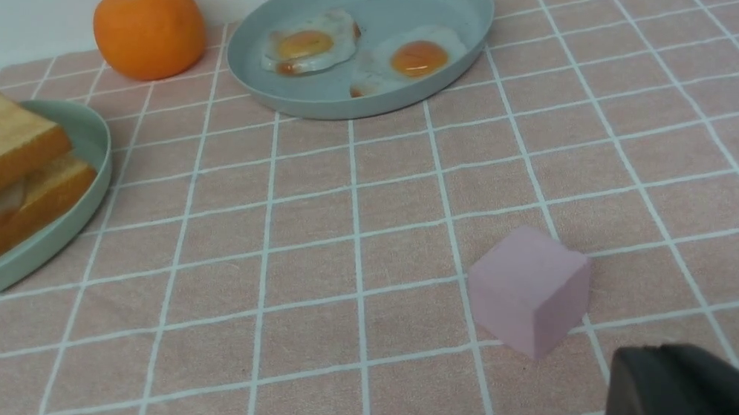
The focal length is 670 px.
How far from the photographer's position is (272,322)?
1.023ft

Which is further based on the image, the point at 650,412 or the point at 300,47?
the point at 300,47

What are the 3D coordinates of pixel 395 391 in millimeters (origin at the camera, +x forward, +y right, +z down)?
(272, 11, 75)

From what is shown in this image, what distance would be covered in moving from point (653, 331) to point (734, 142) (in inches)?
5.30

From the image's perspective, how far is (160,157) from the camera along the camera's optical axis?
1.421 ft

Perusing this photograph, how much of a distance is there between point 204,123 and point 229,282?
0.155 metres

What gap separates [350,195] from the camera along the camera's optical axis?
1.216 feet

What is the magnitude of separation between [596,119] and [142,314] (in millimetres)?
264

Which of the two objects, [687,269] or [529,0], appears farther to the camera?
[529,0]

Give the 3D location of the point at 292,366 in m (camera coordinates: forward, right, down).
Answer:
(0.291, -0.033, 0.069)

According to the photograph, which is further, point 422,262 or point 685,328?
point 422,262

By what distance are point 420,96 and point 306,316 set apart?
0.566ft

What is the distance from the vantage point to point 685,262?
293 mm

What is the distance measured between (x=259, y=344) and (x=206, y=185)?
0.132 m

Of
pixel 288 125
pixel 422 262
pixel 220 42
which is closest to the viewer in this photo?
pixel 422 262

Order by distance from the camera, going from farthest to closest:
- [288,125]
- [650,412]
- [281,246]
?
[288,125] > [281,246] > [650,412]

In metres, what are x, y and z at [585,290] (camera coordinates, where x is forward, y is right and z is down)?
(0.268, 0.087, 0.034)

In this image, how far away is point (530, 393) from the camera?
0.849 ft

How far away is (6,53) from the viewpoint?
57.2 centimetres

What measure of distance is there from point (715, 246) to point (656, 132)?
0.288 ft

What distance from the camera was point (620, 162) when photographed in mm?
350

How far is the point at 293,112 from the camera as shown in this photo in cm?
43.2

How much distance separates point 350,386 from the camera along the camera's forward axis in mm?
278
